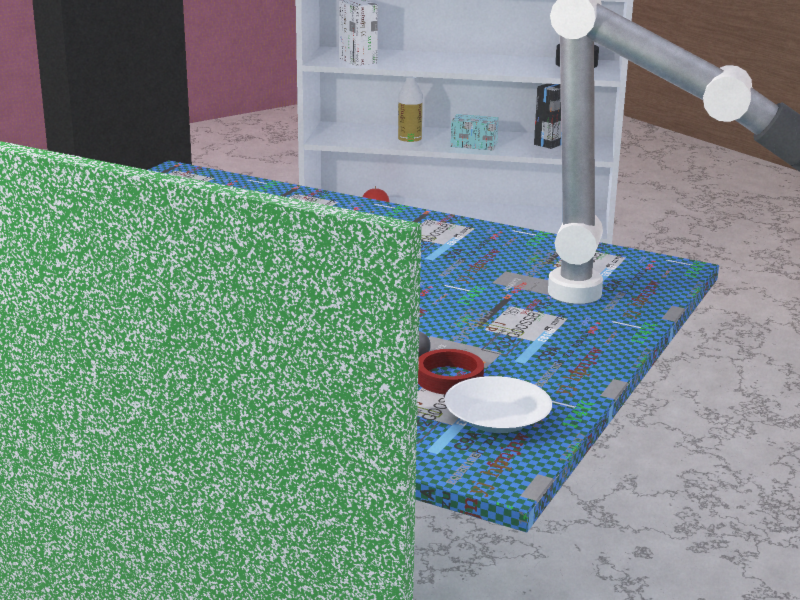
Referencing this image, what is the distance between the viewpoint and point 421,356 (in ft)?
5.967

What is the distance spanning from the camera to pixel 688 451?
2931 millimetres

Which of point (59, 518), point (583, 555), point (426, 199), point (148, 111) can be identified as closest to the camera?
point (59, 518)

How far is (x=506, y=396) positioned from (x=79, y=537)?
63.2cm

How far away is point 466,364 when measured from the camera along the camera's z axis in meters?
1.832

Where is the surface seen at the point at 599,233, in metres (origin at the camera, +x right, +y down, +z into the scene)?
(0.316, -0.105, 2.036)

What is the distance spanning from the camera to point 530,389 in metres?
1.742

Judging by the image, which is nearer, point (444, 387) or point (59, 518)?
point (59, 518)

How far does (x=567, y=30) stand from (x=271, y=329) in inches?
36.71

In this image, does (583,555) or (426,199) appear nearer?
(583,555)

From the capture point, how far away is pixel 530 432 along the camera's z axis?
1675 millimetres

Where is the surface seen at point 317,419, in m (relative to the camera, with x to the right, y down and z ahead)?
(-0.074, 0.107, 1.147)

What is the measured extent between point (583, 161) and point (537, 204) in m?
1.767

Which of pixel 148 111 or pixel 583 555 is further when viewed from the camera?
pixel 148 111

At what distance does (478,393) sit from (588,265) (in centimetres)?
39.6

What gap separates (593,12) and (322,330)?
943mm

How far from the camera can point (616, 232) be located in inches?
165.28

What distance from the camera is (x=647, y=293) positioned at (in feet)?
6.868

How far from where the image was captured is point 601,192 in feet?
12.102

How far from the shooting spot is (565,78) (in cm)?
192.8

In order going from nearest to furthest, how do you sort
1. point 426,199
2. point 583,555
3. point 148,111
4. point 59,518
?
point 59,518
point 583,555
point 148,111
point 426,199

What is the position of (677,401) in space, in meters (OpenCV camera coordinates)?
(0.680, 0.249, 3.148)

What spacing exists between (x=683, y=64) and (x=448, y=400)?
606 millimetres
